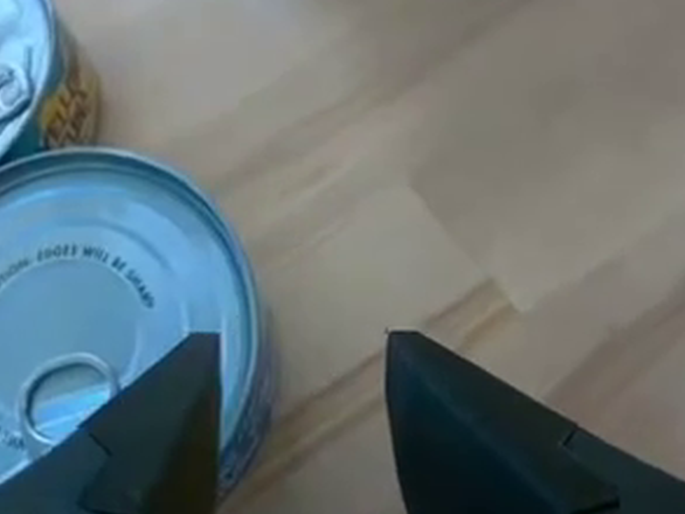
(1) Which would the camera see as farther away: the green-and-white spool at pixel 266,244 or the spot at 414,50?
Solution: Not in view
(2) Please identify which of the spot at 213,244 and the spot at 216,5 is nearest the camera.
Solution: The spot at 213,244
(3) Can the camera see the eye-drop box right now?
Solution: Nope
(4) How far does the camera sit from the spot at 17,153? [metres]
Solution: About 0.171 m
